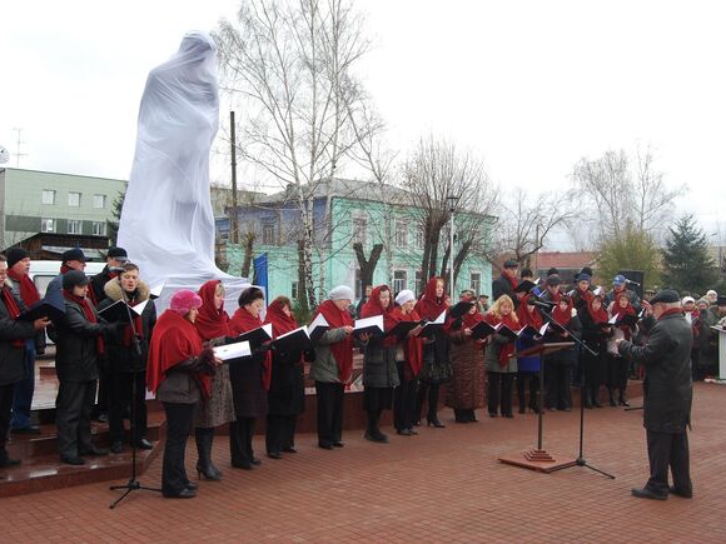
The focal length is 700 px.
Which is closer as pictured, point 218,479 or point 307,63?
point 218,479

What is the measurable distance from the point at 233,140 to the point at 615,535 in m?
20.8

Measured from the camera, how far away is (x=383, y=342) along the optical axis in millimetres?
9011

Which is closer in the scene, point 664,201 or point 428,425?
point 428,425

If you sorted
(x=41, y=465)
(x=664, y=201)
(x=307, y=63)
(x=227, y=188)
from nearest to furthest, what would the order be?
1. (x=41, y=465)
2. (x=307, y=63)
3. (x=227, y=188)
4. (x=664, y=201)

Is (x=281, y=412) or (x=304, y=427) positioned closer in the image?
(x=281, y=412)

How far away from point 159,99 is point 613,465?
8.48m

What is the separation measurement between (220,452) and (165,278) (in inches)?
120

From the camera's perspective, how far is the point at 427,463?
313 inches

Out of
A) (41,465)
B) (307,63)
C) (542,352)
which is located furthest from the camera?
(307,63)

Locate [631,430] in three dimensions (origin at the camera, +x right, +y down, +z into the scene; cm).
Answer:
(396, 234, 1033)

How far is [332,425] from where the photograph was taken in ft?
29.1

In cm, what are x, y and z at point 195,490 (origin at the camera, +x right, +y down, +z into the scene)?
(-154, 201, 639)

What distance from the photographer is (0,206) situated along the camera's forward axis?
54.4m

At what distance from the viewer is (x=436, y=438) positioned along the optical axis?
950 cm

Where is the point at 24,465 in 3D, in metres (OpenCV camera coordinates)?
(-3.19, 1.83, 6.54)

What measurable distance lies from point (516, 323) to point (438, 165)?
16.8m

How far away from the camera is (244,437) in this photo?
25.0 ft

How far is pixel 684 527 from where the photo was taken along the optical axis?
5.83m

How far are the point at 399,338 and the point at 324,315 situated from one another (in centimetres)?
113

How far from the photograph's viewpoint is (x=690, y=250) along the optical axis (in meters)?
37.2

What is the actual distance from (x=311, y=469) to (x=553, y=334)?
5.45 meters

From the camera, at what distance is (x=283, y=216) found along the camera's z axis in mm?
34865
